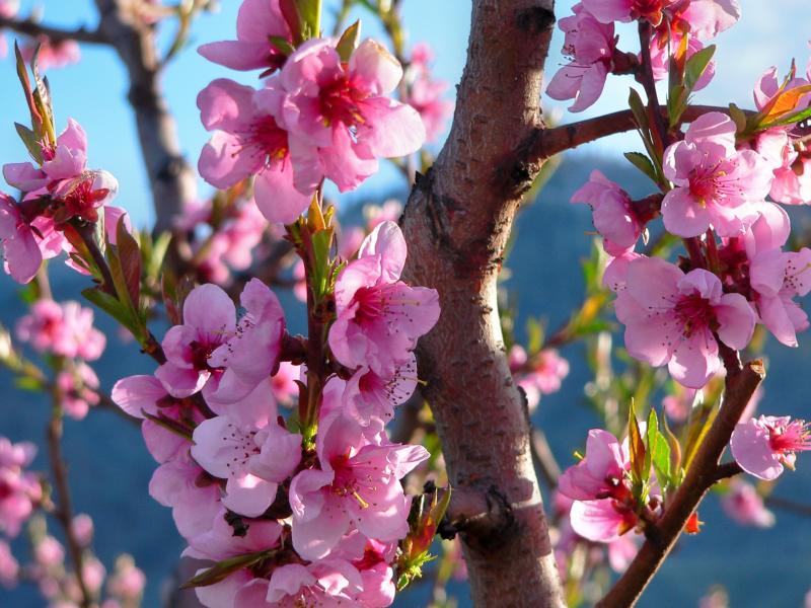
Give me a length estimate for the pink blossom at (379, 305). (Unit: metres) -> 0.036 m
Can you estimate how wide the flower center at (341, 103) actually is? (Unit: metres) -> 0.011 m
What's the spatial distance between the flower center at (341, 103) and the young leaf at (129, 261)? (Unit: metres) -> 0.088 m
